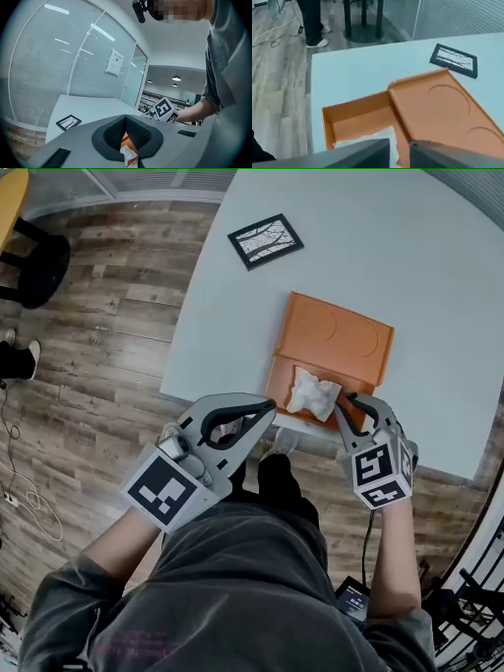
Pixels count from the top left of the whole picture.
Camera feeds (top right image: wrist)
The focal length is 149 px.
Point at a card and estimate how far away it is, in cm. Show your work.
Location: (454, 58)
Edge pixels: (433, 52), (478, 68)
Span in the image = sqrt((478 - 433)^2 + (68 - 52)^2) = 48 px
Real span ≈ 15.5 cm
Depth = focal length * real span / span in the image = 149 * 15.5 / 48 = 48.1 cm
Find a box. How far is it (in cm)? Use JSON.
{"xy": [350, 111], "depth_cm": 26.7}
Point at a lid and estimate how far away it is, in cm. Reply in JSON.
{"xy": [452, 111], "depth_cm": 24.5}
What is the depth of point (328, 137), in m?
0.208
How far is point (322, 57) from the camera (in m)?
0.419
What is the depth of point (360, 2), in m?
2.974
